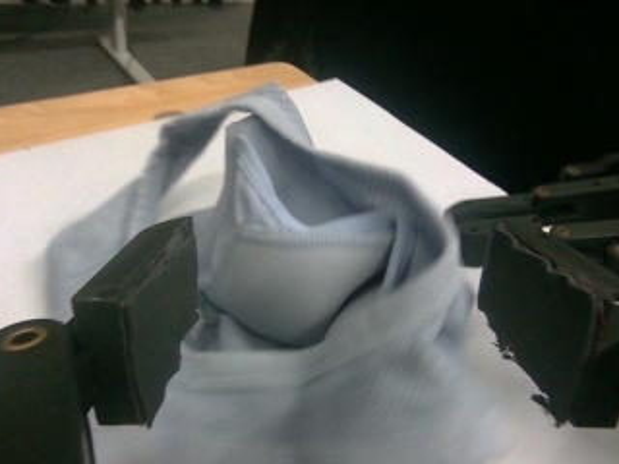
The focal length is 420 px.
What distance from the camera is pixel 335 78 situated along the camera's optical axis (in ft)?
4.641

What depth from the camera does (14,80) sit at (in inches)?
54.94

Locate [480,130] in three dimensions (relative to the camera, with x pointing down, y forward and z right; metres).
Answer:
(-0.255, 1.061, 0.430)

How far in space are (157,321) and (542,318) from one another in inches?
2.80

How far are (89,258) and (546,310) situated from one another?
0.854ft

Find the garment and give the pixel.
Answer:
(308, 281)

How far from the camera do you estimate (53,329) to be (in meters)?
0.066

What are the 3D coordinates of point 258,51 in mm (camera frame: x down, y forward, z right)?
(-639, 1479, -182)

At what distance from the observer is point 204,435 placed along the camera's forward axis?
20.8 cm

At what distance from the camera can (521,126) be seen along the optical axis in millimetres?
983

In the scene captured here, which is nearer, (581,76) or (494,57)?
(581,76)

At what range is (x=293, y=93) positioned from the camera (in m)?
0.526

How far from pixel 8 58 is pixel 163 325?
1860 mm

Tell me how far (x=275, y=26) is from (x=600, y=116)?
3.322ft

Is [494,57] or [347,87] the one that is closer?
[347,87]

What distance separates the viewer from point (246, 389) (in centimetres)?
22.4

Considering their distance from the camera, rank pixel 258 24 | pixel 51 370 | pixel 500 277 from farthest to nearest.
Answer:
pixel 258 24
pixel 500 277
pixel 51 370

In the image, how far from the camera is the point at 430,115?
115.7cm
